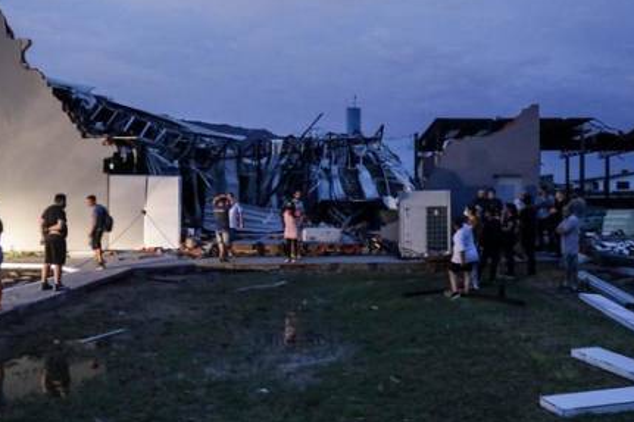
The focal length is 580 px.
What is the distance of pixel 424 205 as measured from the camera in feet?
47.1

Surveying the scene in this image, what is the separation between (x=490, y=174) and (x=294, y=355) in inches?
508

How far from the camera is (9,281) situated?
11.9 m

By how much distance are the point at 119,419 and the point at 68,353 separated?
104 inches

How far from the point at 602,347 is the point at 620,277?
6.86 m

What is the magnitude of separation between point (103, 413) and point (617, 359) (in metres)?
5.11

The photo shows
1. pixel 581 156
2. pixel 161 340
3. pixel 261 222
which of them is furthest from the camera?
pixel 581 156

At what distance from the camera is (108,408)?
5185 millimetres

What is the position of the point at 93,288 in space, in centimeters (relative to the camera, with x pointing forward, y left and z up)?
(1129, 431, -150)

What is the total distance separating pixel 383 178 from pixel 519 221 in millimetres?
8851

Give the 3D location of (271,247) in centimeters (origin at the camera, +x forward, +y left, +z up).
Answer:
(1604, 125, -101)

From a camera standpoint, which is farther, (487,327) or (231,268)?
(231,268)

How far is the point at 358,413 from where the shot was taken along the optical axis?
494 cm

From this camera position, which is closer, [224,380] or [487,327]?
[224,380]

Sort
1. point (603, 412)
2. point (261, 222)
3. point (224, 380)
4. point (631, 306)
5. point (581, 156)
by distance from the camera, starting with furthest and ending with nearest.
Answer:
point (581, 156), point (261, 222), point (631, 306), point (224, 380), point (603, 412)

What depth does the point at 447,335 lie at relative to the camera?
7639 mm

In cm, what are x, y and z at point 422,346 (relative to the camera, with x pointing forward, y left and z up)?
(715, -129, -165)

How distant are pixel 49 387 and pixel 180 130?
15.5 metres

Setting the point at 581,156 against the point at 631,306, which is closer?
the point at 631,306

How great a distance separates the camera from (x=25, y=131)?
1679 cm

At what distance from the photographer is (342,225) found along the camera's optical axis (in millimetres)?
19572

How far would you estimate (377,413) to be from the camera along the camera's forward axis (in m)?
4.94

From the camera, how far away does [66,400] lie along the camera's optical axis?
5430 mm
